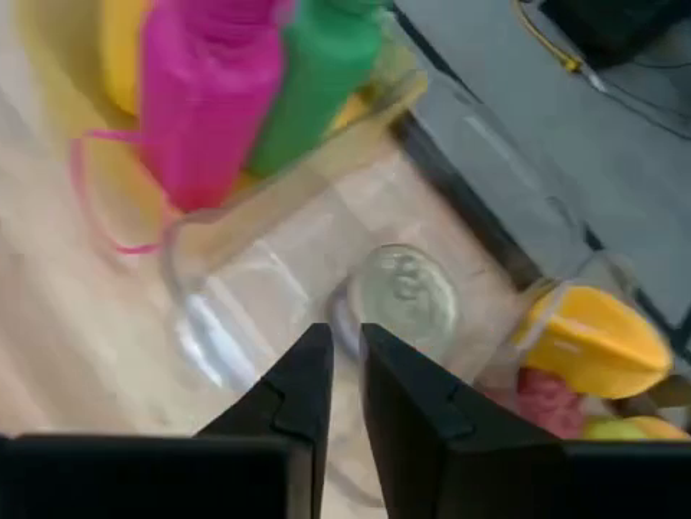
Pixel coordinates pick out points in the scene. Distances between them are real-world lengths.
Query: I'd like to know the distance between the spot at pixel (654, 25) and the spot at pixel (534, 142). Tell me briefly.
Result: I'd say 90 cm.
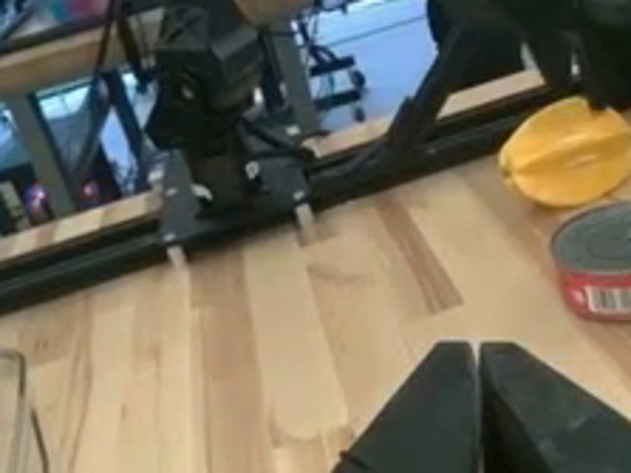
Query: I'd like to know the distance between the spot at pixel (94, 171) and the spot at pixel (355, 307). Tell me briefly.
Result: I'd say 189 cm.
